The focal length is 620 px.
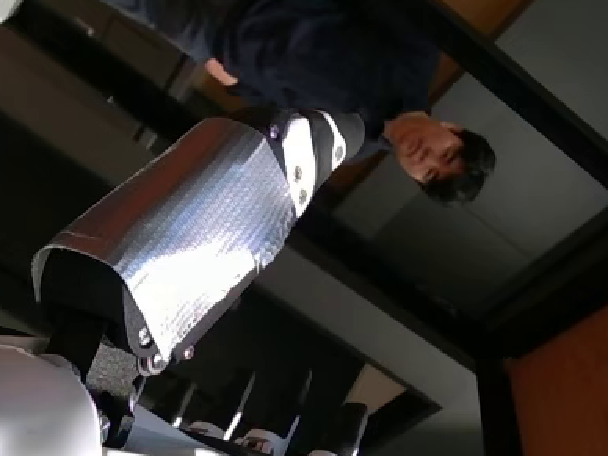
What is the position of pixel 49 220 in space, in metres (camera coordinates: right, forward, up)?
(-1.066, 2.491, 0.035)

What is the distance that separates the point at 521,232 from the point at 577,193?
23.9 centimetres

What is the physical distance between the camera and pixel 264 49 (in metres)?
1.579

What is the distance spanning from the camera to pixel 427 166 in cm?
156.9

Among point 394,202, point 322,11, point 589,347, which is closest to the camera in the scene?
point 589,347

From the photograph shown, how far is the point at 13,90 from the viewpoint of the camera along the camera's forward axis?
196.3 cm

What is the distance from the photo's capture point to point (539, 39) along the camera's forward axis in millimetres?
2178

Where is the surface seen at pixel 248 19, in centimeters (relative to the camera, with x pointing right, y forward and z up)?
(-13.9, 153.4, 51.0)

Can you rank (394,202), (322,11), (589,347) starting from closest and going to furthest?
(589,347) < (322,11) < (394,202)

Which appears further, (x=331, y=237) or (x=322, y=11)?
(x=322, y=11)

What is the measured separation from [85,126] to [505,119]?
1.443 meters

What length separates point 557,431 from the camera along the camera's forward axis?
713 mm

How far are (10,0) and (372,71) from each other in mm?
1079

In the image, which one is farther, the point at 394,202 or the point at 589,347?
the point at 394,202

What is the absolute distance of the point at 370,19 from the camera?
1600 mm

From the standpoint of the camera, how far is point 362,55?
159.4 cm

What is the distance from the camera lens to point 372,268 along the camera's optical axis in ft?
2.766

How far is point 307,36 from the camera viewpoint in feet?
5.136

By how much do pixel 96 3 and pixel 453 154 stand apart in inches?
44.61

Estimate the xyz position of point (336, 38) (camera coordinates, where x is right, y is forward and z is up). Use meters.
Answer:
(0.076, 1.577, 0.469)

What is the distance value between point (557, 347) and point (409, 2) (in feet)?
1.510

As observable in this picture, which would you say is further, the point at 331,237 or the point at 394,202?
the point at 394,202

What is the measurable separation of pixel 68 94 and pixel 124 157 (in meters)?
0.276
